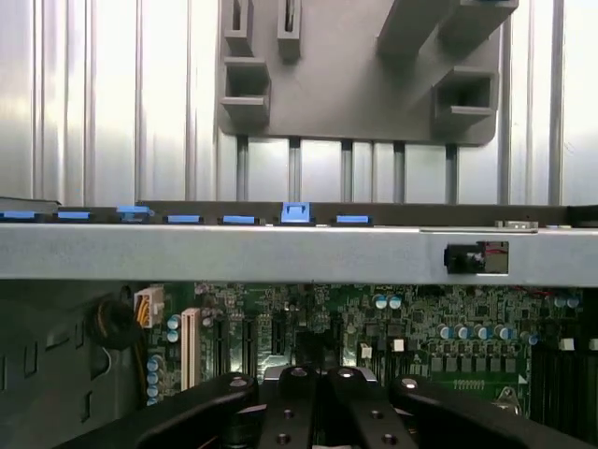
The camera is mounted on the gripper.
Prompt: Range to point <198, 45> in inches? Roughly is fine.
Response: 11

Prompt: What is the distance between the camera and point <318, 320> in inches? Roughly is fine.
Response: 10

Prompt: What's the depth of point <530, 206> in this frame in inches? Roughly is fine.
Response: 10

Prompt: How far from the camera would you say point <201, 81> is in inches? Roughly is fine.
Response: 11

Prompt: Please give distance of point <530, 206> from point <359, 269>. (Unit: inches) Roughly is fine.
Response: 8

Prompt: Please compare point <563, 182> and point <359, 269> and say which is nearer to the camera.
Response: point <359, 269>

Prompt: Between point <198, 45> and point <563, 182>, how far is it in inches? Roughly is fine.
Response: 12

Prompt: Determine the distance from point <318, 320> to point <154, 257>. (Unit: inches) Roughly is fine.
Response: 7

